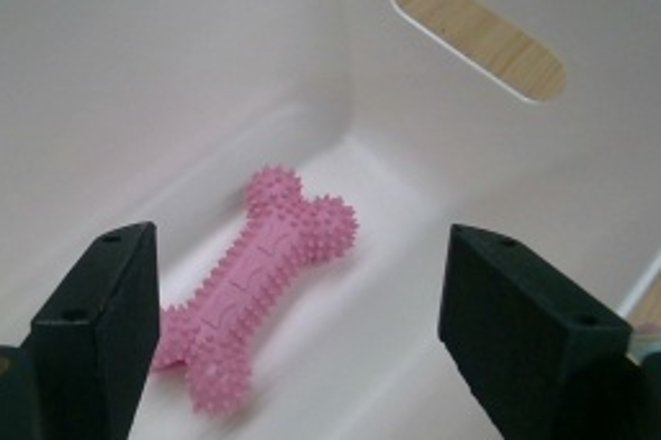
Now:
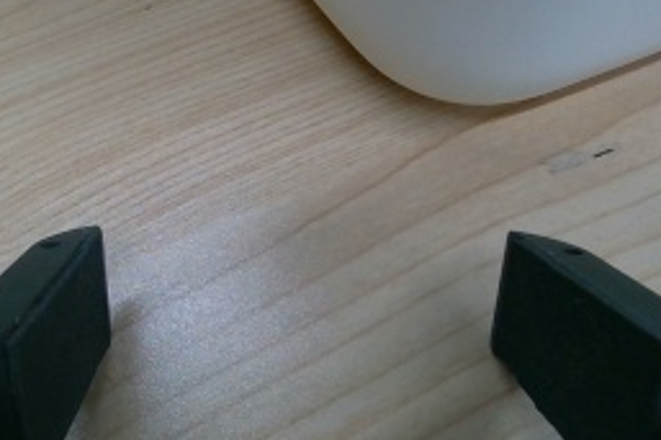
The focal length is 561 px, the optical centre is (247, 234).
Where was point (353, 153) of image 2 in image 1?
out of view
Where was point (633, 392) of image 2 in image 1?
on the gripper
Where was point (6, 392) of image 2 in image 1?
on the gripper
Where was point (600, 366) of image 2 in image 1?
on the gripper
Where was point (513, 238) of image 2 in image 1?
on the gripper
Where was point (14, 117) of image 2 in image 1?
out of view
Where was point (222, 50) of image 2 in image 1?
out of view
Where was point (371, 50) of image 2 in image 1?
out of view
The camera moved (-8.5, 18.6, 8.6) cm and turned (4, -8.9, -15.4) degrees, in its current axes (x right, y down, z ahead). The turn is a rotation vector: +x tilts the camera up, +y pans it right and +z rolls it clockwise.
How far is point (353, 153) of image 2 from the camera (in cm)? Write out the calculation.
Same point in image 1: out of view, so can't triangulate
Estimated depth ≈ 12.6 cm
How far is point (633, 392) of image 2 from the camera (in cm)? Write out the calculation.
Same point in image 1: it moves with the camera, so can't triangulate
Estimated depth ≈ 6.4 cm
